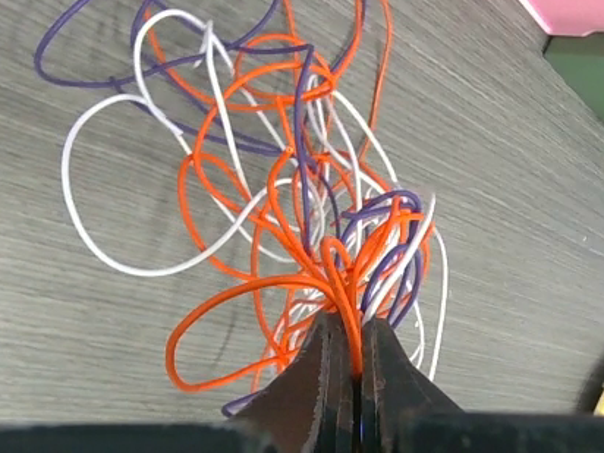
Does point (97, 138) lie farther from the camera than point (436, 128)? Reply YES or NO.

NO.

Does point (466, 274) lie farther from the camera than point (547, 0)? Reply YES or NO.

YES.

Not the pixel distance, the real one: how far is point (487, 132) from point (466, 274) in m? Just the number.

0.092

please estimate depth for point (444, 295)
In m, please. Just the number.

0.362

